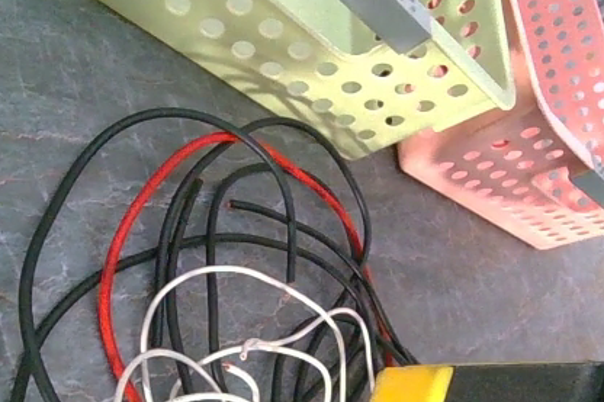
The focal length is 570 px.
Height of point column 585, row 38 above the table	2.7 in
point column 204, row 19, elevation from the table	0.9 in
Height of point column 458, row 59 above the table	3.2 in
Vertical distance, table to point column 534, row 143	2.7 in
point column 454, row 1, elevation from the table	2.5 in
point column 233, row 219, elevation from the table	0.0 in
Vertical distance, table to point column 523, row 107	3.0 in
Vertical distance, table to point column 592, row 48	2.9 in
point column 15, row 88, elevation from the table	0.0 in
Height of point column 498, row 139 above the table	2.2 in
